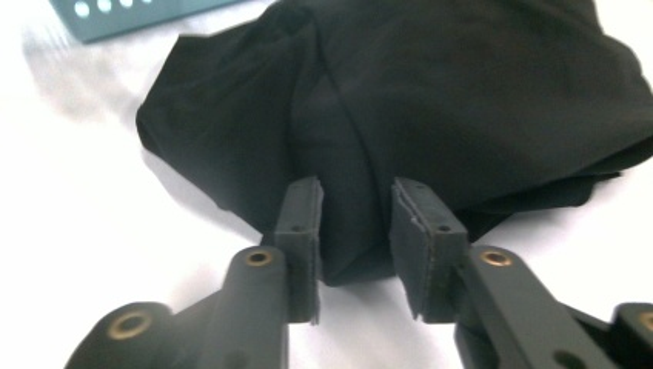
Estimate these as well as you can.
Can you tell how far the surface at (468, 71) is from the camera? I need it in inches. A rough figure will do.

6 in

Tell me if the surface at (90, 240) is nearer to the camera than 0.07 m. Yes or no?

no

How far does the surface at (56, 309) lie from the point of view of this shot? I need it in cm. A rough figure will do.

12 cm

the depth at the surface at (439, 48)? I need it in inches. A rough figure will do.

6 in

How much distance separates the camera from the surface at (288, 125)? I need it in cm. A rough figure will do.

14 cm

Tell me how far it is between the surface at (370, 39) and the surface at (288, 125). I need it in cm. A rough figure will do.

7 cm

